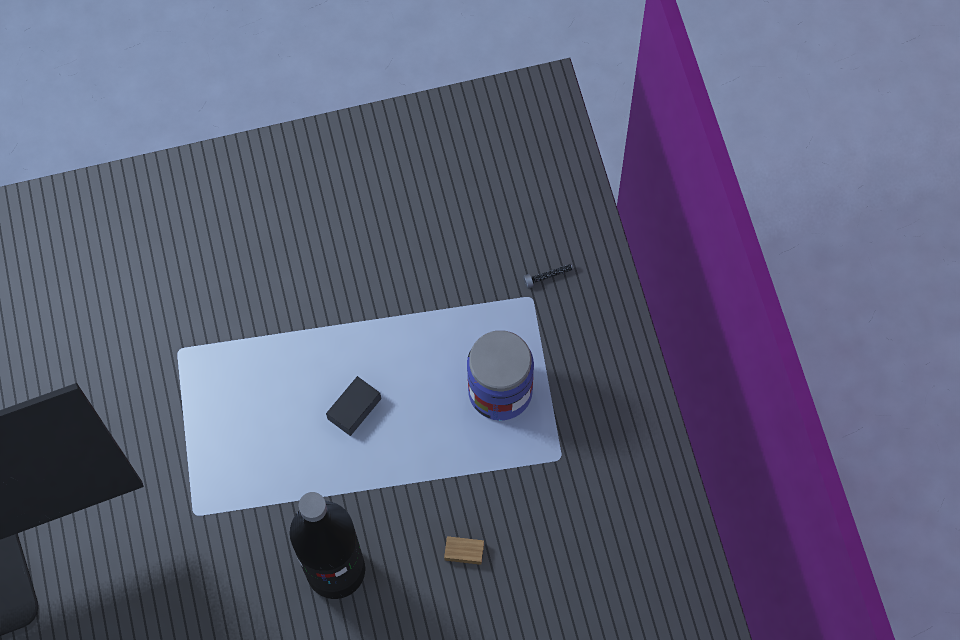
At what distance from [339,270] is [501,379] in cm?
32.5

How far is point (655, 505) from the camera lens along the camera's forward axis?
2.261 metres

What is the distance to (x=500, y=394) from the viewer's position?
7.246 ft

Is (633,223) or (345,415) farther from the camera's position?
(633,223)

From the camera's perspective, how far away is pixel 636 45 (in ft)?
11.703

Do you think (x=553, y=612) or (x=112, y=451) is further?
(x=553, y=612)

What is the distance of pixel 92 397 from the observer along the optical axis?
91.52 inches

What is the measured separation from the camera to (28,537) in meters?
2.254

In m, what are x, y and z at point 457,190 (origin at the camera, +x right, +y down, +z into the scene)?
(-0.031, -0.180, 2.432)

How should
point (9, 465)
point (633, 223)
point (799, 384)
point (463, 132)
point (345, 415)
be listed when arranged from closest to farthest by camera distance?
point (9, 465)
point (799, 384)
point (345, 415)
point (463, 132)
point (633, 223)

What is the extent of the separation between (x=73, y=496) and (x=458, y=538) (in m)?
0.484

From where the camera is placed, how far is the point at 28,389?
233.0cm

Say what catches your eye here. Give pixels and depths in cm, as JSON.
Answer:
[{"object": "bottle", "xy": [327, 547], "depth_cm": 202.9}, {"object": "jar", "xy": [500, 375], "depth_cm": 219.8}]

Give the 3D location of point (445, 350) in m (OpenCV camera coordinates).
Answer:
(-0.046, 0.041, 2.344)

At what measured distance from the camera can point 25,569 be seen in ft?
7.311

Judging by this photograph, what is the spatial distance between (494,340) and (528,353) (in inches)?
1.83

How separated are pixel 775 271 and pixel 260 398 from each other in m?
1.377

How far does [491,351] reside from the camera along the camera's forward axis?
7.251 ft
